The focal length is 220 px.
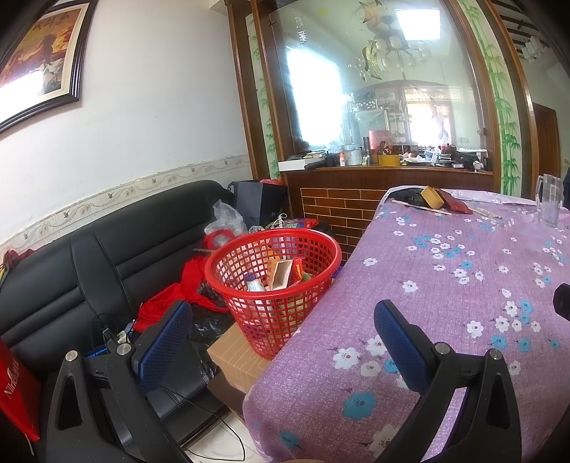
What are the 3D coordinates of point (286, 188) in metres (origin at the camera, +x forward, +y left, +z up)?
(1.326, -0.022, 0.302)

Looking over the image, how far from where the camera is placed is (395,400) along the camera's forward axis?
11.4 cm

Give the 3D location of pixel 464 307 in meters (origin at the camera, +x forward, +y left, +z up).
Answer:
(0.184, -0.217, -0.084)

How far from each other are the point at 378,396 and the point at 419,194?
1.845ft

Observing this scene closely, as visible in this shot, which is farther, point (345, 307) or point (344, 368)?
point (345, 307)

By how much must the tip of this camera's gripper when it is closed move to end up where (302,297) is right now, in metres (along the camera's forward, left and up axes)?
(0.128, -0.024, -0.038)

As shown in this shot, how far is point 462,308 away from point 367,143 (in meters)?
1.06

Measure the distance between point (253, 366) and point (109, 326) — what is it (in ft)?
2.52

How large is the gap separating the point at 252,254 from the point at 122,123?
1.21 m

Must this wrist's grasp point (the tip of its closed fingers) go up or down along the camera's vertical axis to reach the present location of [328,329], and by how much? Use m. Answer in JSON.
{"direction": "down", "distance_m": 0.060}

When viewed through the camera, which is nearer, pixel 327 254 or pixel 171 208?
pixel 327 254

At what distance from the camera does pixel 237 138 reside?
1.60m

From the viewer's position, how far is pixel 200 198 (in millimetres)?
1169

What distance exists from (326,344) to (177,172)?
1.39 m

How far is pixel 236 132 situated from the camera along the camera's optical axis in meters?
1.58

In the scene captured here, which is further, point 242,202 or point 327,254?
point 242,202

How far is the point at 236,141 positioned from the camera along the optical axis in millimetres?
1589

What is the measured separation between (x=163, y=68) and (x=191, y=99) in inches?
13.01

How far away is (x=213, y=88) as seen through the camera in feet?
4.29

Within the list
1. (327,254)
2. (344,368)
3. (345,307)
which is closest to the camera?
(344,368)

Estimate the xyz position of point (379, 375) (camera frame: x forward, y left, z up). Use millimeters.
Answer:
(141, -79, -114)

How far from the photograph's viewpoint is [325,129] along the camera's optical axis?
125.0 cm

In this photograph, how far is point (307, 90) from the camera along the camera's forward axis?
1208mm

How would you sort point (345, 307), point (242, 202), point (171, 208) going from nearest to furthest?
1. point (345, 307)
2. point (171, 208)
3. point (242, 202)

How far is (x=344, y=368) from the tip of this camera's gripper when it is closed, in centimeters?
9.6

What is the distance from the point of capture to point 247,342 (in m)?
0.38

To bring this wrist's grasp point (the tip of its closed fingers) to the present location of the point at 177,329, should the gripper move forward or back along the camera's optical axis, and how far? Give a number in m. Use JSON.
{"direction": "back", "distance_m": 0.044}
